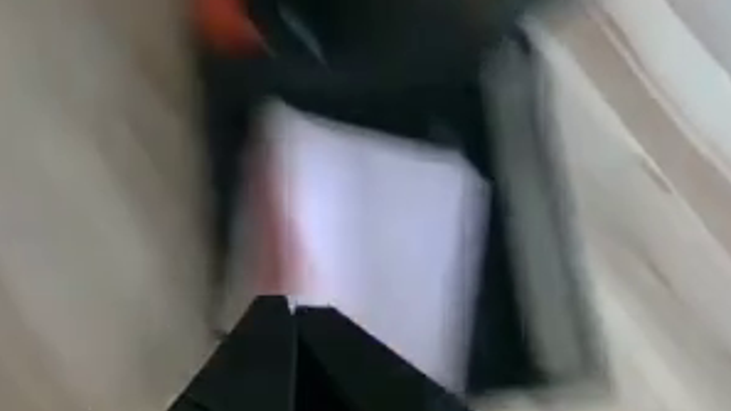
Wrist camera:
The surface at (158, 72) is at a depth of 26.5 centimeters.
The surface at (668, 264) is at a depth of 29.1 centimeters.
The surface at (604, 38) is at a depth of 30.0 centimeters.
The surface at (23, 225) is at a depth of 24.8 centimeters.
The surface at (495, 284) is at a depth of 27.7 centimeters.
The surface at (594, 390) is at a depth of 27.8 centimeters.
